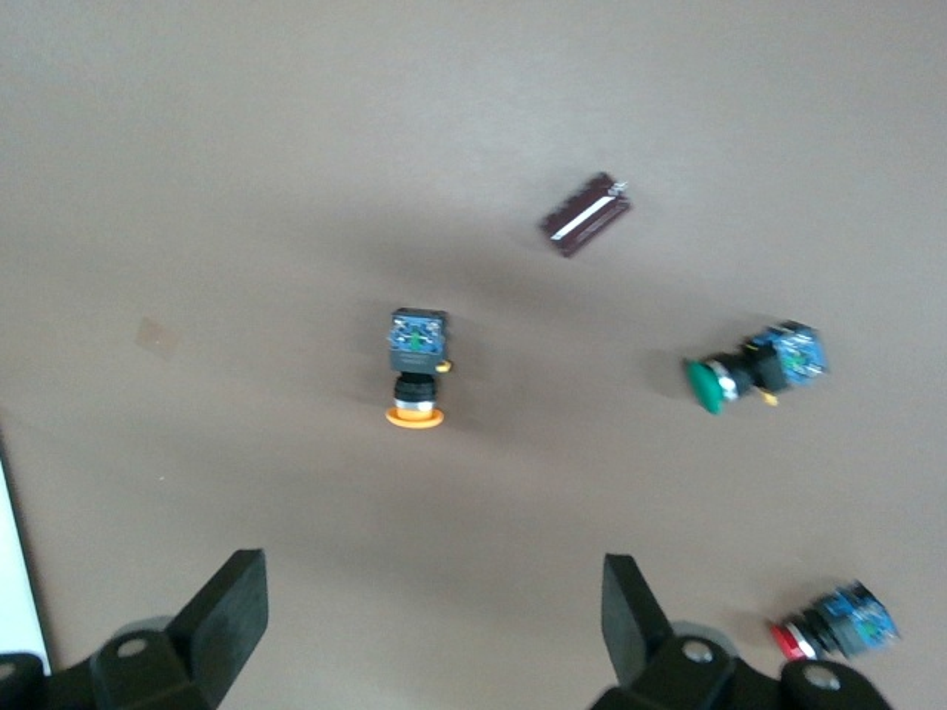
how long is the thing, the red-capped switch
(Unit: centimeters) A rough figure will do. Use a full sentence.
In the real world, the longest dimension of the red-capped switch is about 8 cm.
